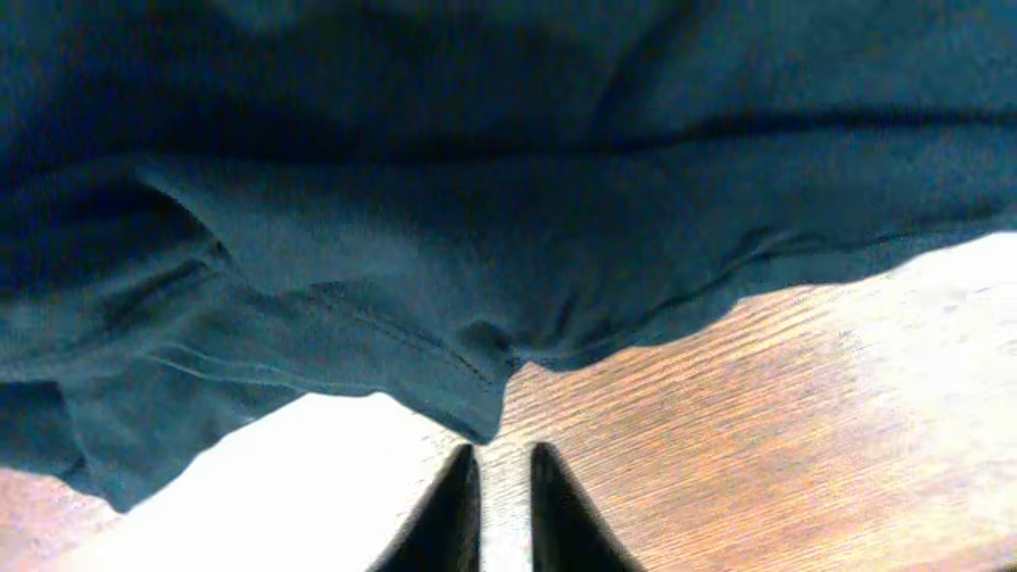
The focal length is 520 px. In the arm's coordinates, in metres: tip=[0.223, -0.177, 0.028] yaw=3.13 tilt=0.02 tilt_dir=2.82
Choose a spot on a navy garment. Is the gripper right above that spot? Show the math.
Navy garment: at (398, 197)
Going straight down, the gripper lands at: (504, 377)
Offset right in the image ~ -0.021 m
Offset up in the image ~ 0.044 m
Image right, in the arm's axes = (cos(yaw), sin(yaw)) = (cos(3.13), sin(3.13)) = (-1.000, 0.012)
Image up, in the arm's axes = (-sin(yaw), cos(yaw)) = (-0.012, -1.000)
Move = offset right * image right + offset up * image up = -0.021 * (-1.000, 0.012) + 0.044 * (-0.012, -1.000) = (0.020, -0.044) m
Target = tip + move = (0.223, -0.177) + (0.020, -0.044) = (0.243, -0.221) m
Length of the move = sqrt(0.020**2 + (-0.044)**2) = 0.048 m
Lined up (within 0.02 m)? 0.048 >= 0.02, so no
